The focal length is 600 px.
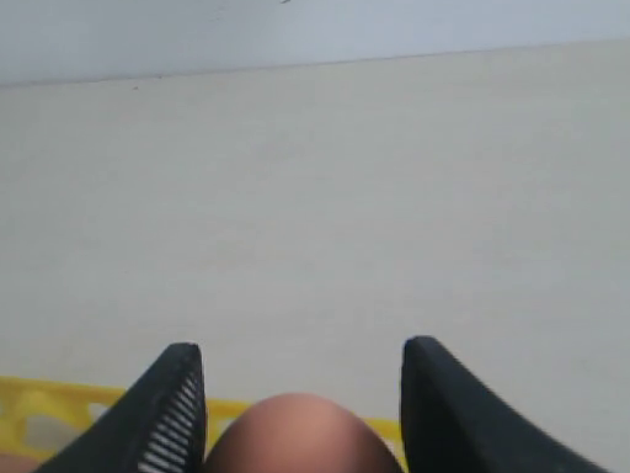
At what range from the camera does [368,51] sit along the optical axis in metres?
0.361

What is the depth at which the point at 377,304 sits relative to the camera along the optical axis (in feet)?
0.816

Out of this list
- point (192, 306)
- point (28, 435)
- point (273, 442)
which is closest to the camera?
point (273, 442)

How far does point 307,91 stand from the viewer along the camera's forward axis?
35.1 cm

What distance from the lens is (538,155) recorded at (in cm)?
29.3

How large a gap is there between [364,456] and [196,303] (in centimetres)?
19.2

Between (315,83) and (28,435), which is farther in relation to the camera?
(315,83)

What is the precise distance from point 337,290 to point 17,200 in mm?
185

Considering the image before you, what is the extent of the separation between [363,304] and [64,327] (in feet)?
0.424

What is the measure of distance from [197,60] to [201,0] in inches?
1.61

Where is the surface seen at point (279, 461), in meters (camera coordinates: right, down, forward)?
(-0.004, 0.028, 0.077)

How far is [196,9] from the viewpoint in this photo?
0.347 meters

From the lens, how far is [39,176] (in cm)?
33.1

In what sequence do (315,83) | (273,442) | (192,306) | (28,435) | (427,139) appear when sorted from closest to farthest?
(273,442) → (28,435) → (192,306) → (427,139) → (315,83)

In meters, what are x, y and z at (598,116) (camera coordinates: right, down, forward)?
(0.140, -0.059, 0.306)

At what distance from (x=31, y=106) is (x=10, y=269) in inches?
5.36

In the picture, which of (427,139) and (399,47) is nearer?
(427,139)

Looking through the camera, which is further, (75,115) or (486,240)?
(75,115)

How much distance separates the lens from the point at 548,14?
337 millimetres

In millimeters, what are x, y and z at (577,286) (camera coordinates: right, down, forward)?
(102, 19, 243)

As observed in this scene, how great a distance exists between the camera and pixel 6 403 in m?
0.204

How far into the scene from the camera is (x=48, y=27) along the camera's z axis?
363 millimetres

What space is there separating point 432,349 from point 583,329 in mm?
148
